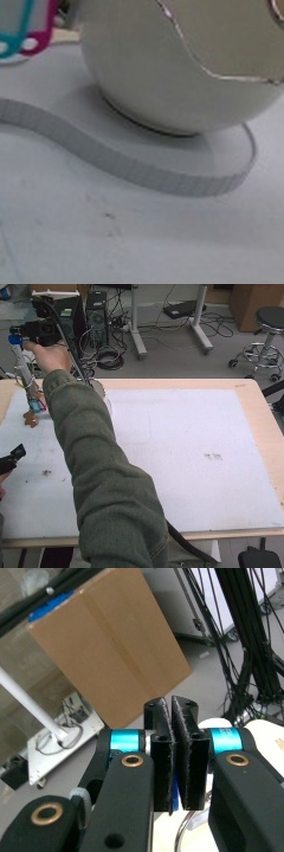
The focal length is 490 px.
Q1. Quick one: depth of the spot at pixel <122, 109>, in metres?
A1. 0.309 metres

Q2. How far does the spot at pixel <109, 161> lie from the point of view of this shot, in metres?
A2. 0.283 metres

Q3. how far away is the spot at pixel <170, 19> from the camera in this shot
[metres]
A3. 0.263 metres

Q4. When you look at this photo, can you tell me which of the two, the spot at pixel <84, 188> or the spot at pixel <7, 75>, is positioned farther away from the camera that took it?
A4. the spot at pixel <7, 75>

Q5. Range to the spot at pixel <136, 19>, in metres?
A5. 0.271 metres

